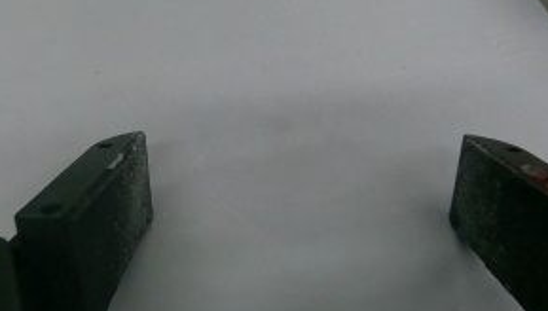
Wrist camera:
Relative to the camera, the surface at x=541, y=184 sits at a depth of 68 mm.
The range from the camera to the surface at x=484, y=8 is 136 mm.
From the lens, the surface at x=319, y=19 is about 132 mm away.
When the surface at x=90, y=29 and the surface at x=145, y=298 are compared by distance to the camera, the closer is the surface at x=145, y=298.
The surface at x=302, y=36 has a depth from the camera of 128 mm.
